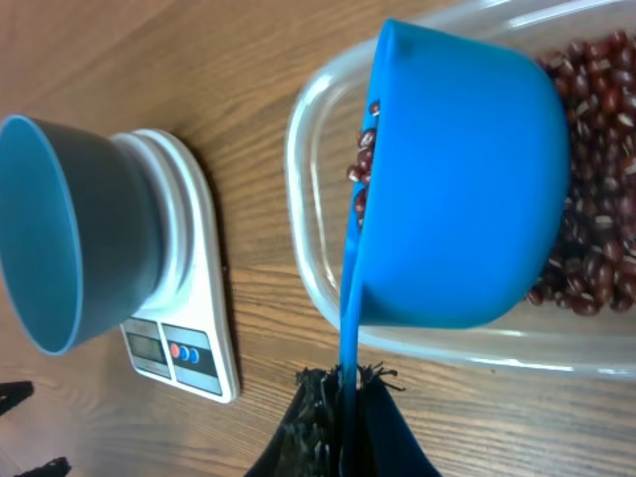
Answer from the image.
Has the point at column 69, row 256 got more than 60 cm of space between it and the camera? no
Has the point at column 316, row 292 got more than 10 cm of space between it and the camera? yes
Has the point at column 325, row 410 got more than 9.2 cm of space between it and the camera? no
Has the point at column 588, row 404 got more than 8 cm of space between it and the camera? yes
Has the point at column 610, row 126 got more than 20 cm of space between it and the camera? no
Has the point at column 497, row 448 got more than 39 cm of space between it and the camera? no
